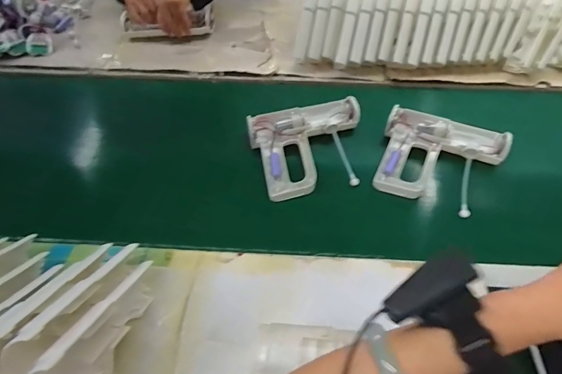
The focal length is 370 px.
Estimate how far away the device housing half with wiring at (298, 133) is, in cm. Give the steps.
Edges: (248, 135), (360, 113)
Real span ≈ 21.3 cm
Span in the image = √((360 − 248)² + (135 − 113)²) = 114 px
Distance = focal length × real span ÷ span in the image = 370 × 21.3 ÷ 114 = 69.1 cm
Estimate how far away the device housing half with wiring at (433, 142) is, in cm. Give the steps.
Edges: (384, 128), (506, 158)
Real span ≈ 22.6 cm
Span in the image = √((506 − 384)² + (158 − 128)²) = 126 px
Distance = focal length × real span ÷ span in the image = 370 × 22.6 ÷ 126 = 66.4 cm
